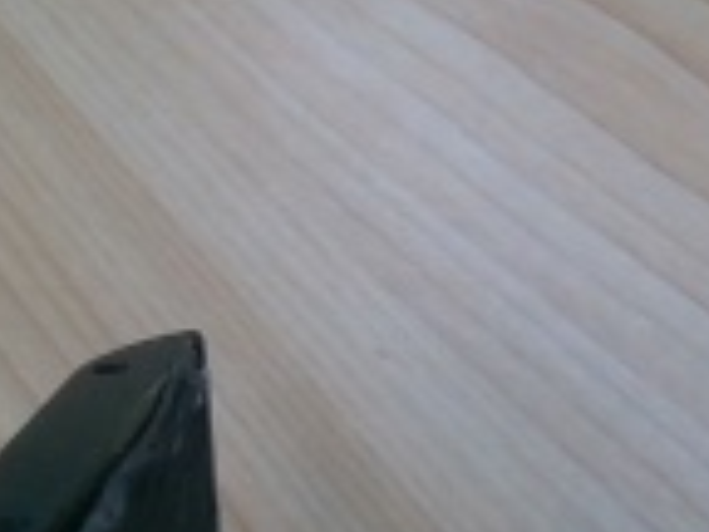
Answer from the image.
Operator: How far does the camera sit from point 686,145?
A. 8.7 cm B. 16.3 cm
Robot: B. 16.3 cm
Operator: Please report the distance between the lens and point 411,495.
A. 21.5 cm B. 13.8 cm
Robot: B. 13.8 cm
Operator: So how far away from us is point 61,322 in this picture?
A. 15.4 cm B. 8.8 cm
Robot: A. 15.4 cm
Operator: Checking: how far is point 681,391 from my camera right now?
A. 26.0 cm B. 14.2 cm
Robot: B. 14.2 cm
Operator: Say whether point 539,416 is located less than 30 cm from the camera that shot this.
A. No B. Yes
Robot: B. Yes
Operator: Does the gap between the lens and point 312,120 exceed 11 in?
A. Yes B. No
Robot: B. No
